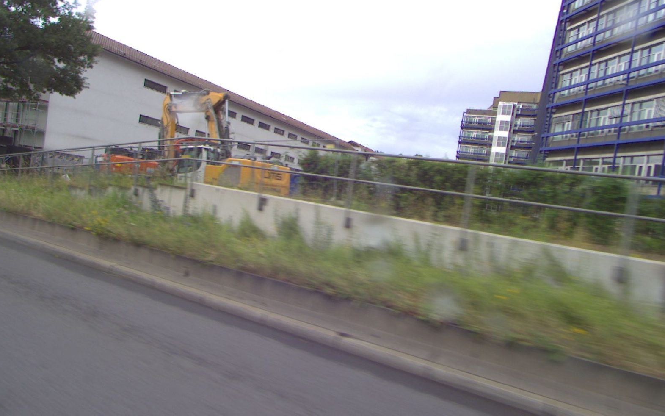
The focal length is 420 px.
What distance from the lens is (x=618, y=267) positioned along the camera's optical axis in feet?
18.6

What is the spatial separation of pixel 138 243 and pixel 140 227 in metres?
0.76

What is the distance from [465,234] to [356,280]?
6.57 ft

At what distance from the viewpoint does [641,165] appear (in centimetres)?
3057

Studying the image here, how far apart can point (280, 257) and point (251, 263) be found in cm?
45

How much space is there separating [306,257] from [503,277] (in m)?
2.90

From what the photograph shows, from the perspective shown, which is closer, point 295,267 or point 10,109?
point 295,267

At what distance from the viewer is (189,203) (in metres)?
9.47

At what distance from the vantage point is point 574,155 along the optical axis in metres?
36.5

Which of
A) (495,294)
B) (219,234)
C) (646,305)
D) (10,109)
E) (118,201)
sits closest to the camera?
(495,294)

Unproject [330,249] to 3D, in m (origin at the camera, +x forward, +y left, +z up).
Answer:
(7.27, 0.04, -0.70)

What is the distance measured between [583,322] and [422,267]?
2.08m

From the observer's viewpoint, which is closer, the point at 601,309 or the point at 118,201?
the point at 601,309

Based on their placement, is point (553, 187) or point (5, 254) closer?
point (5, 254)

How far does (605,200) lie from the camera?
10.2m

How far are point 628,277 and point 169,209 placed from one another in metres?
7.89

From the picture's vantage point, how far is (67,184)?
11976mm

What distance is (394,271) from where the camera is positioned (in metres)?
5.46

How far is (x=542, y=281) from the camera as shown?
17.3 feet

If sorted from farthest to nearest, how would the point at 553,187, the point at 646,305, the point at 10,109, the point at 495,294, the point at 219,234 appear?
the point at 10,109 → the point at 553,187 → the point at 219,234 → the point at 646,305 → the point at 495,294

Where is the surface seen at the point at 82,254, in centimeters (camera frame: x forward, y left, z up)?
(741, 458, -82)

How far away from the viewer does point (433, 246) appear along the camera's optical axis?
677 cm

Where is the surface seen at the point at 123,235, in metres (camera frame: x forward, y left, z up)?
(7.56, 3.89, -0.49)
